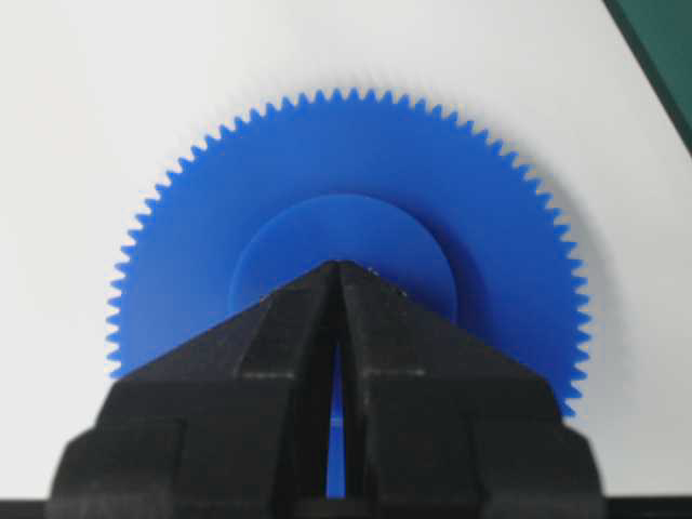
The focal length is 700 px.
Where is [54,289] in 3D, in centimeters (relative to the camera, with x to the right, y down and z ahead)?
(-7.8, 0.5, 19.2)

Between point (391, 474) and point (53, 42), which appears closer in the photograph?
point (391, 474)

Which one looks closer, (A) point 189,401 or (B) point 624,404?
(A) point 189,401

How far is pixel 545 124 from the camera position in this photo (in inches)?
7.44

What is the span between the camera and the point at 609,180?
0.610 feet

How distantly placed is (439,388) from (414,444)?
11 mm

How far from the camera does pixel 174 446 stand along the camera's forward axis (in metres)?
0.068

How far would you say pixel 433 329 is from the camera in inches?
4.11

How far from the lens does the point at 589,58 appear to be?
7.51 inches

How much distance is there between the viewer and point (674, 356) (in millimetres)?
179

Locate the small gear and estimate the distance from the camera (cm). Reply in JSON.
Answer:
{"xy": [215, 282], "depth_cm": 17.2}

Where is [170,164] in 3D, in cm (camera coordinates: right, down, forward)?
(-4.7, -2.9, 19.4)

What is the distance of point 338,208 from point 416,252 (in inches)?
0.83

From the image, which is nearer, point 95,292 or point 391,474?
point 391,474

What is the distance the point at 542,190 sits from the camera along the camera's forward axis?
0.187 m

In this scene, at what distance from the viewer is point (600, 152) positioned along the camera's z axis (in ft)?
0.614

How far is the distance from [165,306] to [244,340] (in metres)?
0.079

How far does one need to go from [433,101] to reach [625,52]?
54mm
